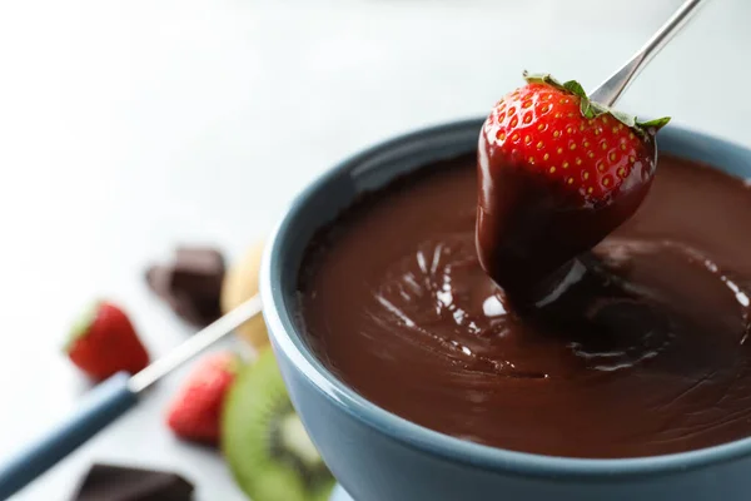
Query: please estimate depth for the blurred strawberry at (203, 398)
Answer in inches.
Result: Roughly 15.4 in.
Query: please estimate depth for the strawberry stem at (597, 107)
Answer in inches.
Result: Roughly 11.3 in.
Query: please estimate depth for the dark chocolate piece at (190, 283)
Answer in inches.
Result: Roughly 16.9 in.
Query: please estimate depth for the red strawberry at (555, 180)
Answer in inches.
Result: Roughly 11.4 in.
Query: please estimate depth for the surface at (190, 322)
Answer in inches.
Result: Roughly 17.0 in.
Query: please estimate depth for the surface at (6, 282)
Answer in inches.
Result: Roughly 18.2 in.
